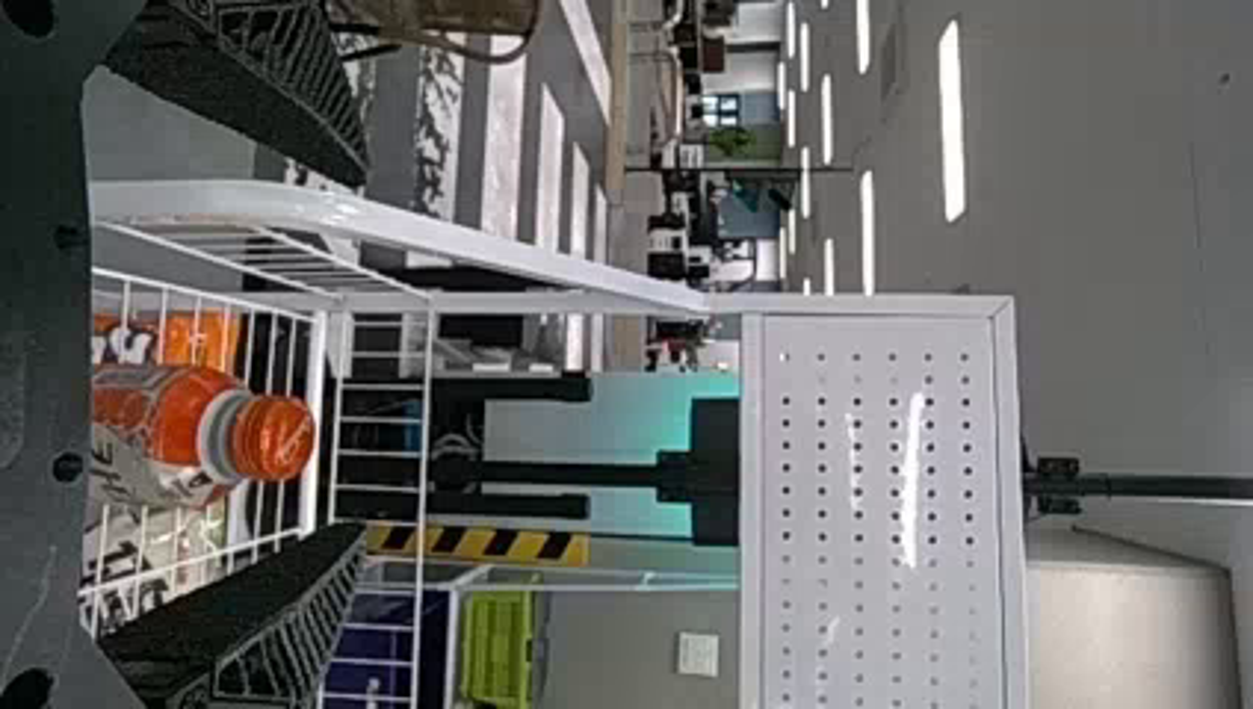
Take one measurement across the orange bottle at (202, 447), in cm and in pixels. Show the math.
True size ≈ 6.2 cm
Endpoints: (202, 367), (202, 506)
Size in the image = 506 - 367 = 139 px
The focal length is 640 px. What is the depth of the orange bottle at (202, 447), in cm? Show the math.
Distance from the camera = focal length * true size / size in the image = 640 * 6.2 / 139 = 28.5 cm
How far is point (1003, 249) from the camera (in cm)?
334.4
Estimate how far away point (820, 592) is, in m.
0.449
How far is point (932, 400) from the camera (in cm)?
45.2
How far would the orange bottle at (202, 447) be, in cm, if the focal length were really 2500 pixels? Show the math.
Distance from the camera = focal length * true size / size in the image = 2500 * 6.2 / 139 = 111.5 cm
